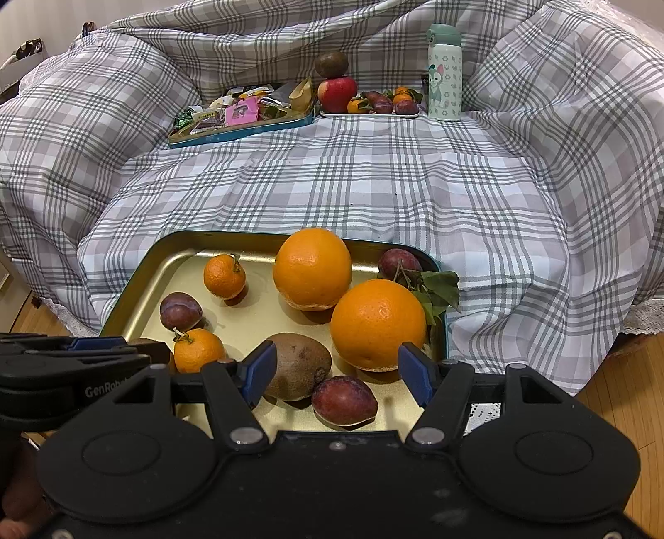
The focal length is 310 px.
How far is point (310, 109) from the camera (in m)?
0.503
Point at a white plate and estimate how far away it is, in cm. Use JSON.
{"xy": [369, 115], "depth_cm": 49.7}
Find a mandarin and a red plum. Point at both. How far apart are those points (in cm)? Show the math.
Mandarin: at (224, 276), depth ≈ 26.9 cm
Red plum: at (345, 400), depth ≈ 18.8 cm
Difference in the image plane ≈ 13.4 cm
Depth difference = 26.9 − 18.8 = 8.1 cm
Distance = √(difference in the image plane² + depth difference²) = √(13.4² + 8.1²) = 15.7 cm
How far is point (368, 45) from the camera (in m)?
0.493
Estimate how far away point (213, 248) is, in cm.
32.7
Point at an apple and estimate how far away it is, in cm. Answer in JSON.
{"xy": [337, 94], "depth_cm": 49.9}
